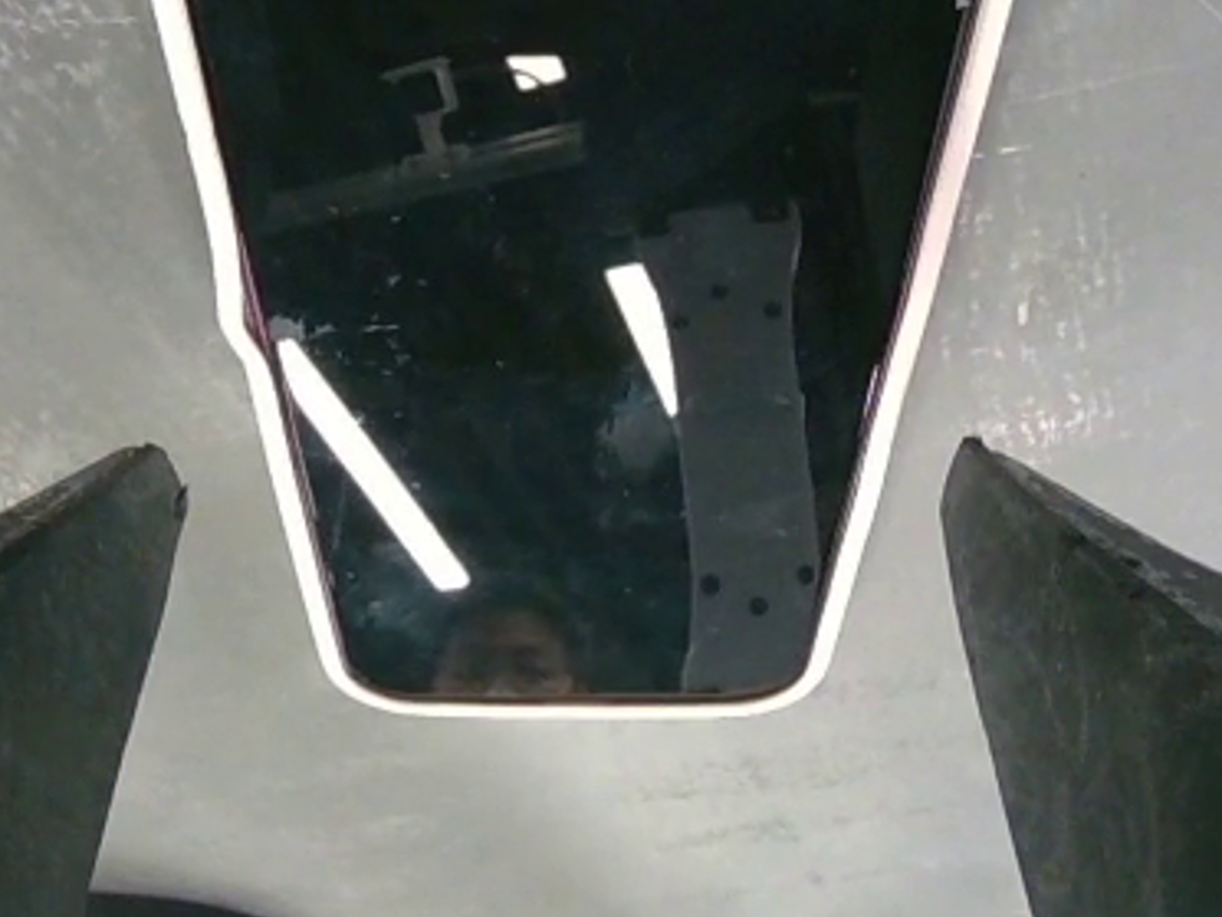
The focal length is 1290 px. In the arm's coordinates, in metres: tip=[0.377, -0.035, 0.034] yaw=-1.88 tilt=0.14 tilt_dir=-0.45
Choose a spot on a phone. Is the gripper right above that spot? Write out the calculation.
Phone: at (579, 202)
Where the gripper would land: (561, 427)
Error right in the picture ≈ 0.002 m
Error up in the picture ≈ 0.035 m
Picture right, in the arm's axes = (cos(yaw), sin(yaw)) = (cos(-1.88), sin(-1.88)) = (-0.304, -0.953)
Picture up, in the arm's axes = (-sin(yaw), cos(yaw)) = (0.953, -0.304)
Move = error right × picture right + error up × picture up = 0.002 × (-0.304, -0.953) + 0.035 × (0.953, -0.304) = (0.033, -0.013) m
Goal = tip + move = (0.377, -0.035) + (0.033, -0.013) = (0.410, -0.048) m
Distance to move = √(0.033² + (-0.013)²) = 0.035 m
Lined up (within 0.02 m)? 0.035 ≥ 0.02, so no
